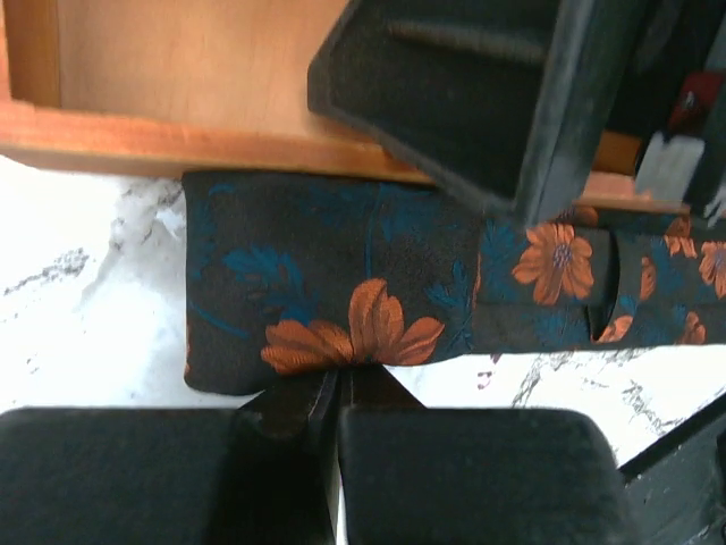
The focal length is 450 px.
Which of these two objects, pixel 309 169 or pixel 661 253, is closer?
pixel 309 169

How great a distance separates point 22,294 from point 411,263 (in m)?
0.100

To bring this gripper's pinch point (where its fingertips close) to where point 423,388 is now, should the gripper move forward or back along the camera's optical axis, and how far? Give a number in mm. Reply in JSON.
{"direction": "forward", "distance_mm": 22}

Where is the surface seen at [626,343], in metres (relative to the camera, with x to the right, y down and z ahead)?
(0.120, 0.030, 0.203)

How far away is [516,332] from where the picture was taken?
0.580 feet

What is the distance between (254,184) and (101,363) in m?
0.069

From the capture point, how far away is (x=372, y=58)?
10.0 cm

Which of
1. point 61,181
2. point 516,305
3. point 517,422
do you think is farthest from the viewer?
point 516,305

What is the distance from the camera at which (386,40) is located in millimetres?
95

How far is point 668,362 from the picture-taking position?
24.0 centimetres

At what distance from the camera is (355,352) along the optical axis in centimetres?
10.8

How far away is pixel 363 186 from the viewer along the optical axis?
0.364 ft

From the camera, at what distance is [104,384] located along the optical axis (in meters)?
0.123

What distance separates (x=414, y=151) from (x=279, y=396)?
56 millimetres

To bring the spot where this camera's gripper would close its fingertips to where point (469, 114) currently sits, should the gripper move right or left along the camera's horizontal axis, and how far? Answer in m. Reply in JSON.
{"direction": "right", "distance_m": 0.026}

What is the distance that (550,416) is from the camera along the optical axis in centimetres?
3.4

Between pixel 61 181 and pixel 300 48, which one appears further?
pixel 300 48

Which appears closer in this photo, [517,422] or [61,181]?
[517,422]

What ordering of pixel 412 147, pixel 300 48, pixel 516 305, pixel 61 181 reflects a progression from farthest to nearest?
pixel 516 305 → pixel 300 48 → pixel 61 181 → pixel 412 147

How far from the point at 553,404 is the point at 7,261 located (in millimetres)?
209

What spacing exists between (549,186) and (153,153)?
2.67 inches

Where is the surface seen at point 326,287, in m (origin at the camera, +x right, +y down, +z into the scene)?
(-0.010, 0.002, 0.107)

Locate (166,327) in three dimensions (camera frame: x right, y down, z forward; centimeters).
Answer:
(-5.8, 1.4, 12.9)

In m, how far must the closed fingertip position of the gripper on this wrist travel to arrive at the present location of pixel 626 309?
0.126

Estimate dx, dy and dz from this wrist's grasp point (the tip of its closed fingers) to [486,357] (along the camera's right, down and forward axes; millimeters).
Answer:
(56, 14, 34)

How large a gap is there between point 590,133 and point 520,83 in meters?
0.015

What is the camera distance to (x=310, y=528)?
70 mm
